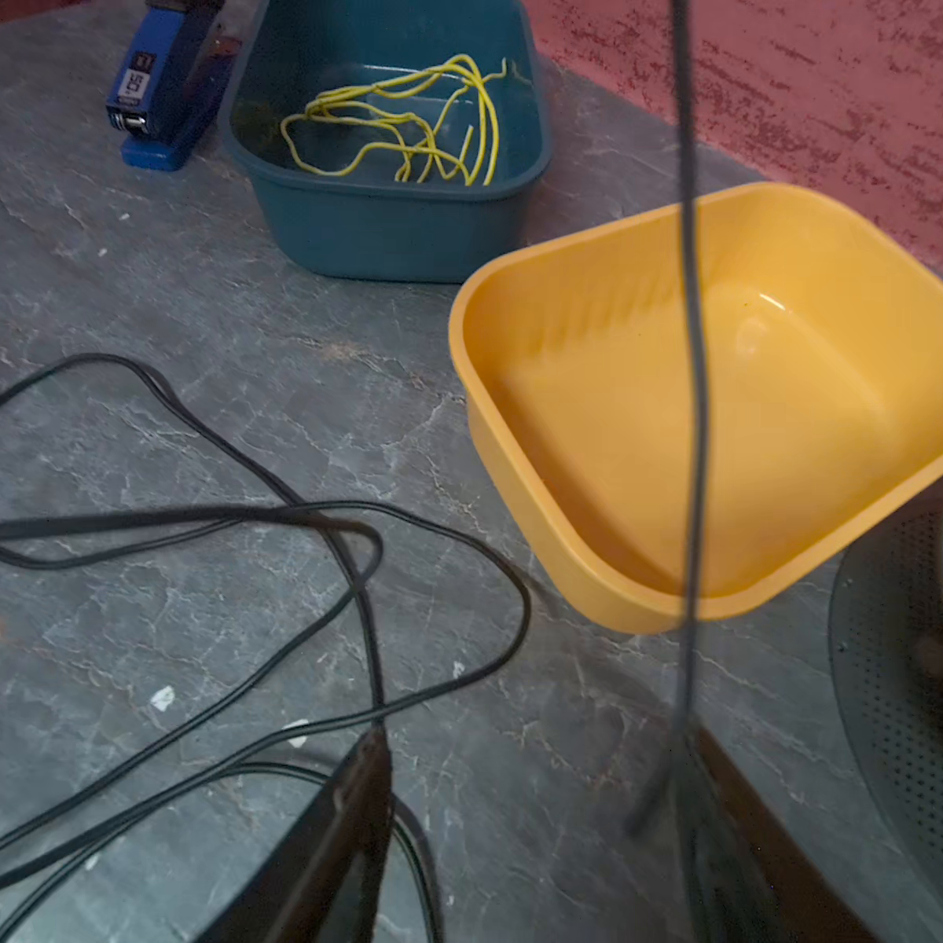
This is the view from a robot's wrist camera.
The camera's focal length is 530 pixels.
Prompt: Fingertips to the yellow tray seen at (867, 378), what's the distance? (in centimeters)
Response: 30.0 cm

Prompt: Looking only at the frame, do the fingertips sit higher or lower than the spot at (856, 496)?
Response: lower

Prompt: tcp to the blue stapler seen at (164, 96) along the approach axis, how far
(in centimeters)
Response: 31.7 cm

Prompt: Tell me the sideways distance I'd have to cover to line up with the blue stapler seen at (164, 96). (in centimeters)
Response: 21.3 cm to the left

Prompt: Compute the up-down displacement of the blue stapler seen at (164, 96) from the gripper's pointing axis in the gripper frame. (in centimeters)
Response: 12.6 cm up

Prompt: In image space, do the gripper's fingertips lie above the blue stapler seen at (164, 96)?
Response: no

